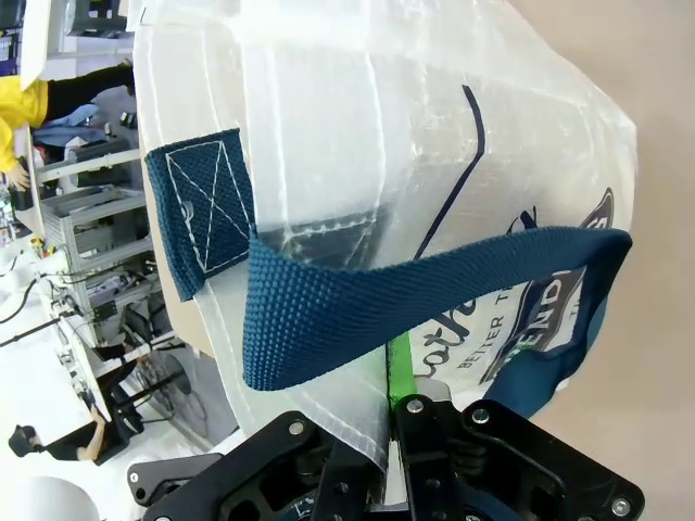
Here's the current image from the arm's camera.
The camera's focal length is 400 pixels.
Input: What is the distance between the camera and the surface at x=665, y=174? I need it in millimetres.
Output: Somewhere near 243 millimetres.
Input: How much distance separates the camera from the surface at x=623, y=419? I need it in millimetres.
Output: Maybe 306 millimetres.
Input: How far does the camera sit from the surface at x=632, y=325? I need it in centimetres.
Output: Roughly 29.1 centimetres from the viewpoint.
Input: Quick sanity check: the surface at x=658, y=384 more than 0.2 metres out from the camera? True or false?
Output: true
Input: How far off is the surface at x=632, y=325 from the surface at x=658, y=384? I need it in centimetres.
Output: Approximately 7.0 centimetres.
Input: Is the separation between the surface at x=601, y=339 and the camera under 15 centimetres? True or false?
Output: false
